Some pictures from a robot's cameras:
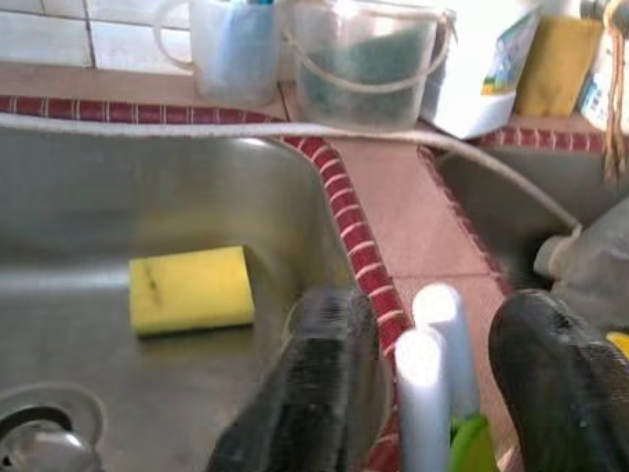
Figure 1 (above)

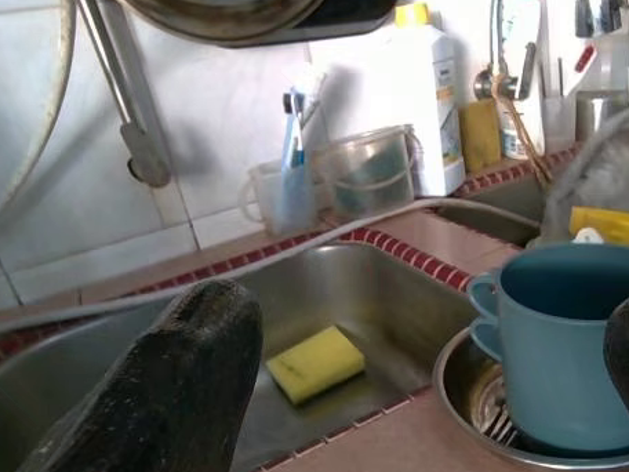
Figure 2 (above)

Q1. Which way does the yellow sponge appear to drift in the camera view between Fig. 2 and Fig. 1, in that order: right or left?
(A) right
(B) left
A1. (B) left

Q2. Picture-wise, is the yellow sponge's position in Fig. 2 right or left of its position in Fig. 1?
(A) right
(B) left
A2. (A) right

